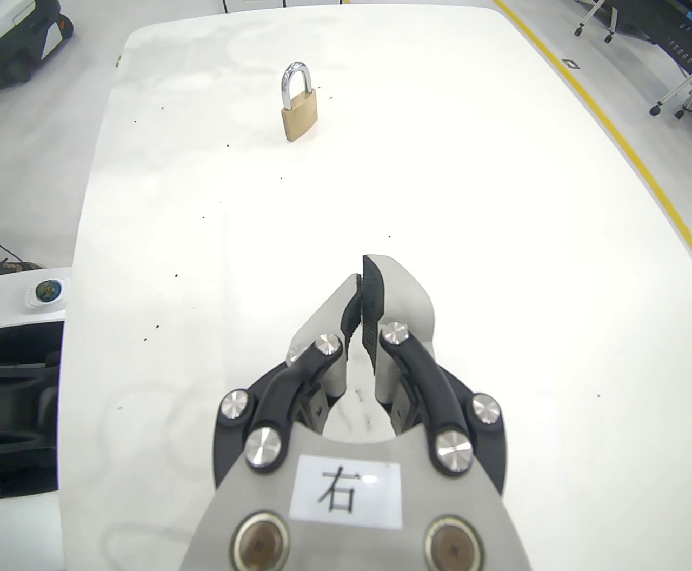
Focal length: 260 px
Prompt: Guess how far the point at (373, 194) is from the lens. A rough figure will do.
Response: 24cm.

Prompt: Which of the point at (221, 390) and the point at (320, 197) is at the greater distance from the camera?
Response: It would be the point at (320, 197).

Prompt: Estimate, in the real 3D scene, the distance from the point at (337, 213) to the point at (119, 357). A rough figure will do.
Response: My estimate is 20cm.

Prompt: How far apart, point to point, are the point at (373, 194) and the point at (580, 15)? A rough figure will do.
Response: About 394cm apart.

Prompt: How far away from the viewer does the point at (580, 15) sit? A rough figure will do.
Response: Close to 222cm.

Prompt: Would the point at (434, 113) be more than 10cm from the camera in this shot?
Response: yes

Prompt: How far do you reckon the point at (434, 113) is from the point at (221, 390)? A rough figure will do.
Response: Around 34cm.

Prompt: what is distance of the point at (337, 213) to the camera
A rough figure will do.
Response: Depth: 23cm.

